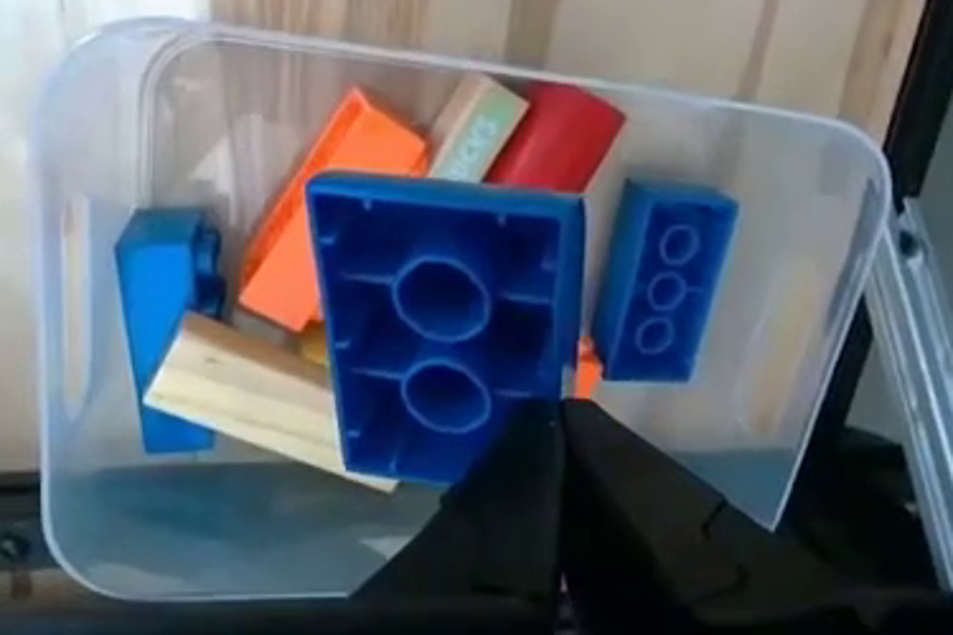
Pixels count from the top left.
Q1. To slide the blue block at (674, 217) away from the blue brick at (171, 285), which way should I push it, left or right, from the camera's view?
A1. right

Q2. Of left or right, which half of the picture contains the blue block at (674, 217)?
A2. right

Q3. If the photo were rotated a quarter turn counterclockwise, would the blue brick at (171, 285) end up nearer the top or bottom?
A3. bottom

